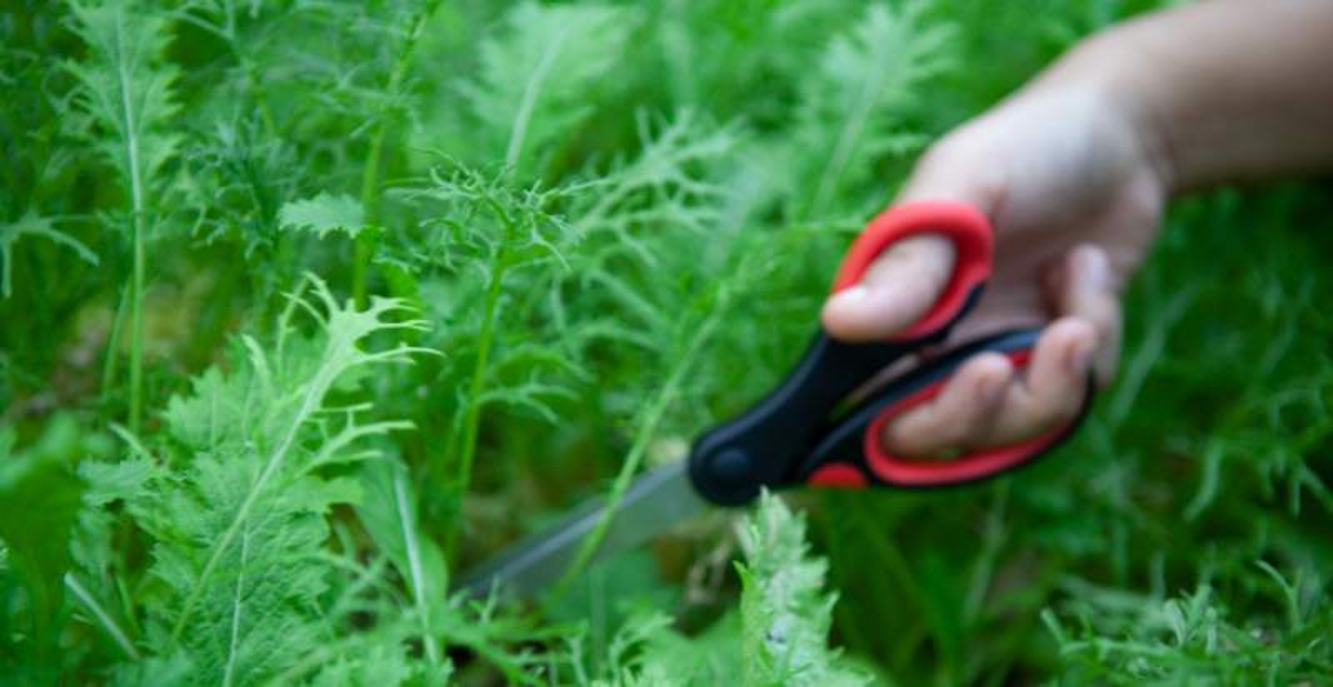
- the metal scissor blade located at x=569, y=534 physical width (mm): 17
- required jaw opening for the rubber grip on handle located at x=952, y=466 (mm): 32
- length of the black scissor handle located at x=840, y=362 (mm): 115
